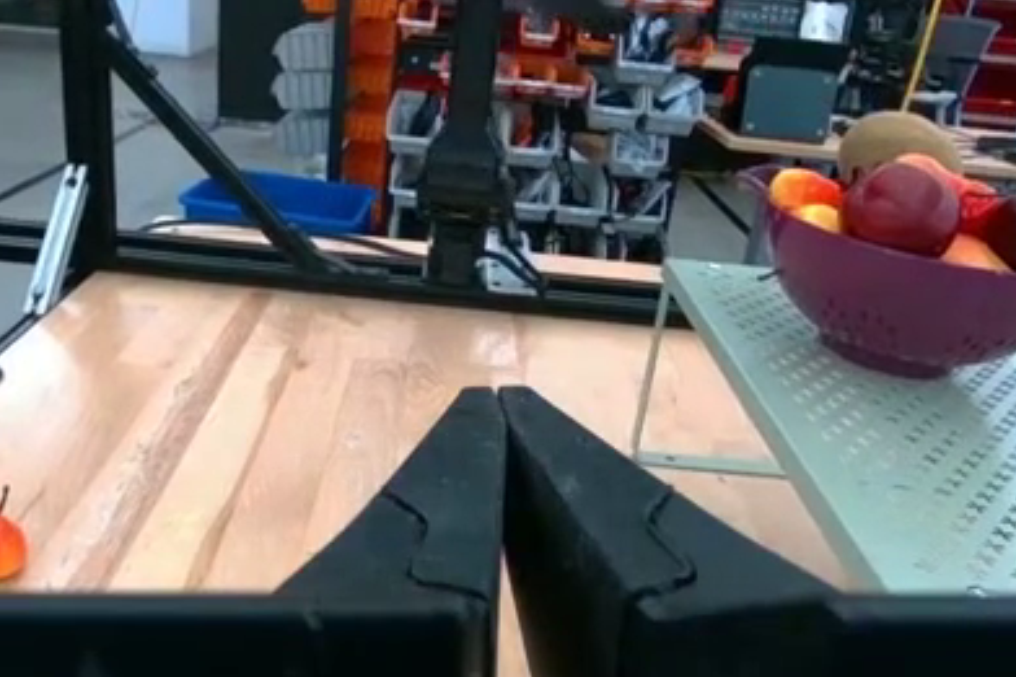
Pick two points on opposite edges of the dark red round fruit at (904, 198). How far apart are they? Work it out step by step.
True size ≈ 3.7 cm
Opposite edges: (892, 248), (912, 167)
Apparent size = sqrt((912 - 892)^2 + (248 - 167)^2) = 83 px
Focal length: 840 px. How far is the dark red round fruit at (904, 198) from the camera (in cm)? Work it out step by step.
Depth = focal length * true size / apparent size = 840 * 3.7 / 83 = 37.4 cm
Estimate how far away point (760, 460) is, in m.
0.619
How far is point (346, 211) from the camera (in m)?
2.682
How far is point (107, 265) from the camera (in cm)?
86.2
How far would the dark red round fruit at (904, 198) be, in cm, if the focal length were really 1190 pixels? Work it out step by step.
Depth = focal length * true size / apparent size = 1190 * 3.7 / 83 = 53.0 cm
